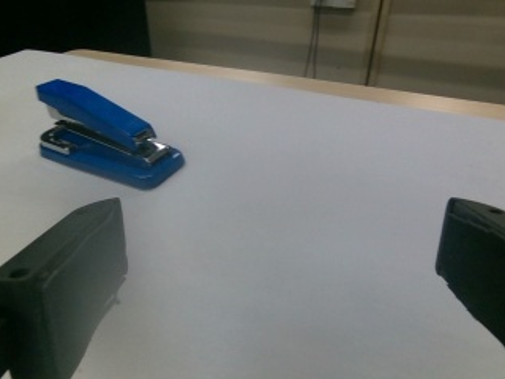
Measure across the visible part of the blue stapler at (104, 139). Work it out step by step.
Physical size ≈ 5.8 cm
Edges: (93, 173), (117, 104)
Size in pixels = √((117 − 93)² + (173 − 104)²) = 73 px
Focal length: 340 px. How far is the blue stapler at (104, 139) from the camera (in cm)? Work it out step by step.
Distance from the camera = focal length × physical size / size in pixels = 340 × 5.8 / 73 = 27.0 cm
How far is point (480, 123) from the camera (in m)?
0.33
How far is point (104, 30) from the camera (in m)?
1.12
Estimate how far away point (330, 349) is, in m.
0.16
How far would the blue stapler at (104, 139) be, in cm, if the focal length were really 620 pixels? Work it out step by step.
Distance from the camera = focal length × physical size / size in pixels = 620 × 5.8 / 73 = 49.3 cm
